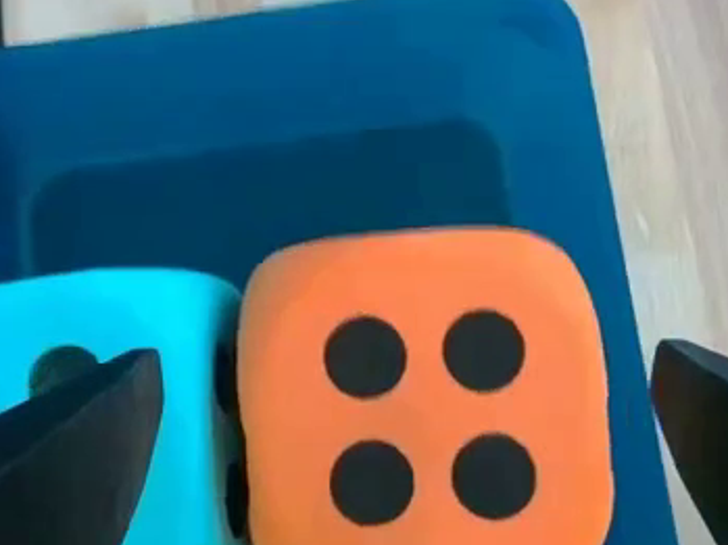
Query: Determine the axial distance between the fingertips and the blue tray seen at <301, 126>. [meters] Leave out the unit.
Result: 0.140
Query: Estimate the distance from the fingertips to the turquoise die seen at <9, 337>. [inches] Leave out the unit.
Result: 3.7
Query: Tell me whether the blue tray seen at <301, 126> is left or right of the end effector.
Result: left
